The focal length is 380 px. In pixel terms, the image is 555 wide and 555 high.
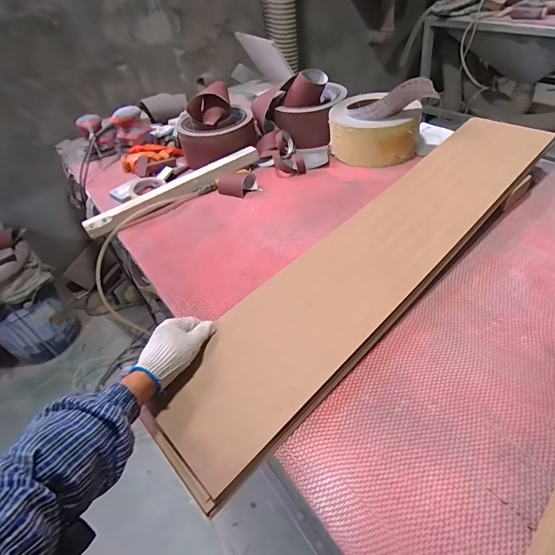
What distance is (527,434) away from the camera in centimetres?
48.6

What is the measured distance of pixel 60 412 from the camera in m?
0.452

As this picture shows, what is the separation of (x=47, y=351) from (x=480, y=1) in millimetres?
2941

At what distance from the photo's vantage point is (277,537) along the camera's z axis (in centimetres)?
112.4

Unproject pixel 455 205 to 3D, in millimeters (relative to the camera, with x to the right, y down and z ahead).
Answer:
(364, -146, 744)

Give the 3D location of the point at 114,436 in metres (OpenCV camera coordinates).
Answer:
(-0.182, 0.179, 0.454)

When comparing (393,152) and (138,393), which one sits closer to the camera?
(138,393)

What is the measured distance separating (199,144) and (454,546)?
3.540 ft

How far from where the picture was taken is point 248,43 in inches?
62.00

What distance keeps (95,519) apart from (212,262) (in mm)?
847

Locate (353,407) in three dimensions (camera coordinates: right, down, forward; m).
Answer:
(0.109, 0.184, 0.548)

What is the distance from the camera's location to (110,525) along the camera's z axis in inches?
44.84

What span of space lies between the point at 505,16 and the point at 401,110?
162.6 centimetres

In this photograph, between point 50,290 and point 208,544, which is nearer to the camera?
point 208,544

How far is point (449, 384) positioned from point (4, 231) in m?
1.557

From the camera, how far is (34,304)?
1.521 m

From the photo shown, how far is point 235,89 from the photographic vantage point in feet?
5.957

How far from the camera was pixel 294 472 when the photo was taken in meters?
0.498

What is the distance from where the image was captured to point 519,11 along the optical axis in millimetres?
1887

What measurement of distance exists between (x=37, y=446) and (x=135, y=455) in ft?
2.938

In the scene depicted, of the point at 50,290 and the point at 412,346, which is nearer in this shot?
the point at 412,346

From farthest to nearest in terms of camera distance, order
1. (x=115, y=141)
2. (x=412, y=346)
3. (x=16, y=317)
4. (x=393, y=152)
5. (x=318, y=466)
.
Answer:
(x=16, y=317) → (x=115, y=141) → (x=393, y=152) → (x=412, y=346) → (x=318, y=466)

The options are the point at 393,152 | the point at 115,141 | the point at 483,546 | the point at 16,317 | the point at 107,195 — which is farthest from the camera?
the point at 16,317
